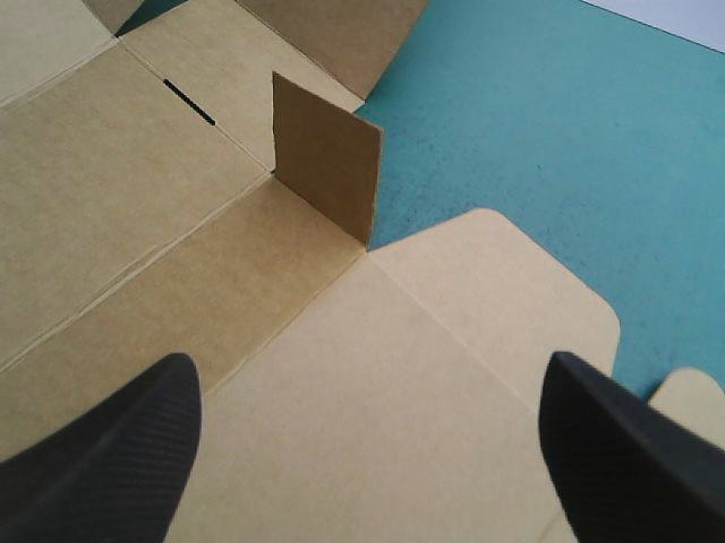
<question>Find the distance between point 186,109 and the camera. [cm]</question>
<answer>Somewhere near 43.0 centimeters.</answer>
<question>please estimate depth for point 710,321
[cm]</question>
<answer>I'd estimate 38.2 centimeters.</answer>
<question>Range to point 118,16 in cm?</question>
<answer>About 45.7 centimeters.</answer>
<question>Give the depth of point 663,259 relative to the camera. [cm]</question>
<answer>The camera is 40.3 centimeters from point 663,259.</answer>
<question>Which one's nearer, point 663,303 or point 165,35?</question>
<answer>It looks like point 663,303 is nearer.</answer>
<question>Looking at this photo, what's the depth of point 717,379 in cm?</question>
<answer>It's 36.3 centimeters away.</answer>
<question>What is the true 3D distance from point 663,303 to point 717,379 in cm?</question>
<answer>Around 5.6 centimeters, point to point.</answer>
